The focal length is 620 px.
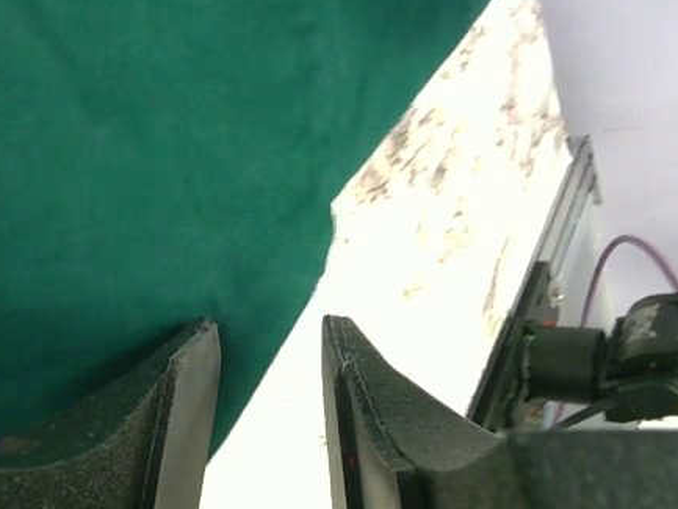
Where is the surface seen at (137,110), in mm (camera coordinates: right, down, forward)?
(-47, -33, 139)

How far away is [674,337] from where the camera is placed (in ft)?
1.41

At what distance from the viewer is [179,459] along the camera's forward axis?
0.10 meters

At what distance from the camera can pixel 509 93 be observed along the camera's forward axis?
1.707 ft

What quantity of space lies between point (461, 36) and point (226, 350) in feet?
0.83

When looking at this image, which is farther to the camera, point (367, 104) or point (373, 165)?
point (373, 165)

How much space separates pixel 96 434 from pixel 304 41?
0.505 feet

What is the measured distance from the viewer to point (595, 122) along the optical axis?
0.69 m

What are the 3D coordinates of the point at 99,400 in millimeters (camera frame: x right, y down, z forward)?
(-36, 22, 90)

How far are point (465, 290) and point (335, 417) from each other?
348 mm

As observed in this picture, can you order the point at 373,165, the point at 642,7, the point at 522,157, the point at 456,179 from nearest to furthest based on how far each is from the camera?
the point at 373,165, the point at 456,179, the point at 522,157, the point at 642,7

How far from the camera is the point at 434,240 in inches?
15.74

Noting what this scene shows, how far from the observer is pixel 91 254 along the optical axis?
0.407ft

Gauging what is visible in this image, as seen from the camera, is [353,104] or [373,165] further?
[373,165]

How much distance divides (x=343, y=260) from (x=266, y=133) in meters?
0.14

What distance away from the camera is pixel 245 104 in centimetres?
17.2

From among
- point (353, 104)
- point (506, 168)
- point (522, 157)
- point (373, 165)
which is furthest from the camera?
point (522, 157)

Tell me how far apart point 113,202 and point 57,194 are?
14 mm

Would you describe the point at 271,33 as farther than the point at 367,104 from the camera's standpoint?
No

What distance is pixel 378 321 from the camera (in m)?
0.34

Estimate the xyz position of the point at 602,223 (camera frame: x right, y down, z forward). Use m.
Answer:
(0.320, -0.038, 0.768)

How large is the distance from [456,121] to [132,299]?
339 mm

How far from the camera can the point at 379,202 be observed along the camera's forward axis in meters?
0.34
